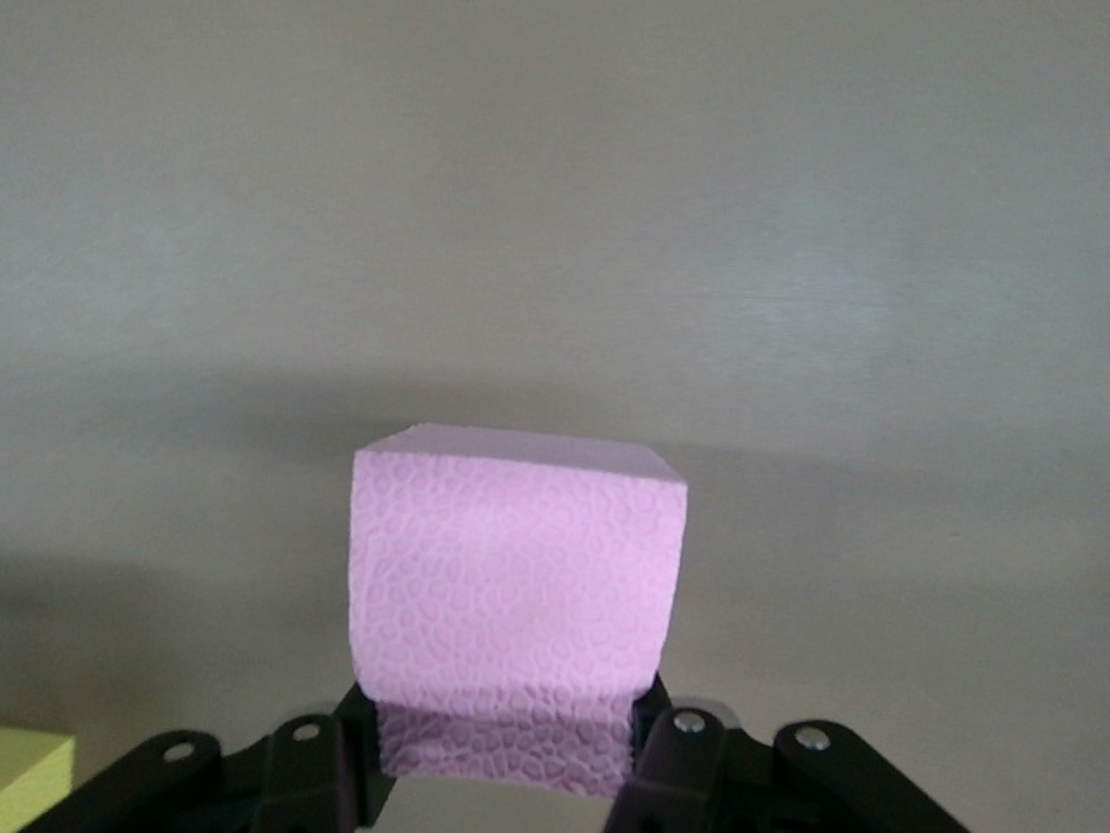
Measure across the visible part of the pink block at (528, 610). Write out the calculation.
Real size ≈ 5.6 cm
Edge pixels: (350, 592), (666, 625)
Apparent size = sqrt((666 - 350)^2 + (625 - 592)^2) = 318 px
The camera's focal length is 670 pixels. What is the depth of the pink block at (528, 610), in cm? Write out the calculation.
Distance from the camera = focal length * real size / apparent size = 670 * 5.6 / 318 = 11.8 cm
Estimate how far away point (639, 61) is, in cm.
25.4
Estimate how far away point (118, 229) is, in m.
0.27
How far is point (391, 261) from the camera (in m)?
0.26
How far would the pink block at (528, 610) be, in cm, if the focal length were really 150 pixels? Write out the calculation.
Distance from the camera = focal length * real size / apparent size = 150 * 5.6 / 318 = 2.6 cm
